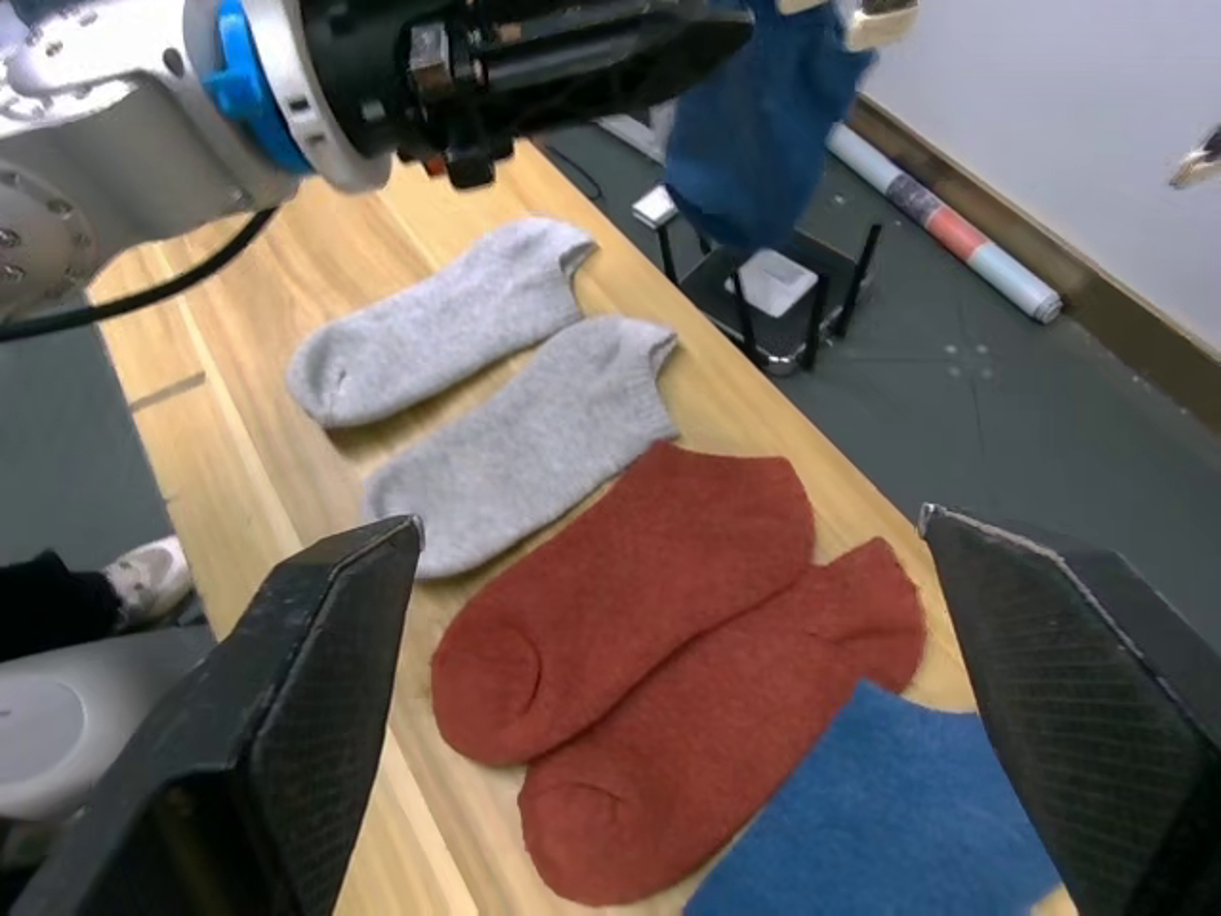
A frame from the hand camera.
Keeping the blue sock seen at (901, 819) visible while masking the red sock seen at (697, 535), from which side of the image should a card slide in: right or left?
Answer: left
Sliding the blue sock seen at (901, 819) straight sideways in the image until it meets the red sock seen at (697, 535), which direction would it travel: left or right?
Answer: left
In pixel coordinates where y counts downward from the top row, which of the blue sock seen at (901, 819) or the red sock seen at (697, 535) has the larger y value?
Answer: the blue sock
